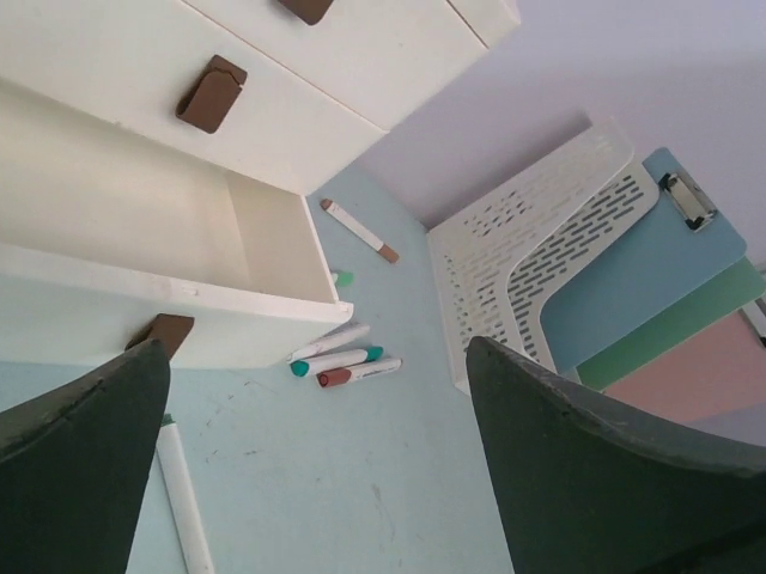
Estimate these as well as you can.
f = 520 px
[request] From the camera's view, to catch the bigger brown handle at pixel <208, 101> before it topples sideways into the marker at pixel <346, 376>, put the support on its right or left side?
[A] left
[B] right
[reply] B
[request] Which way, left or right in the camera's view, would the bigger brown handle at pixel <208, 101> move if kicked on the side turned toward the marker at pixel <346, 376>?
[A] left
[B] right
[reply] A
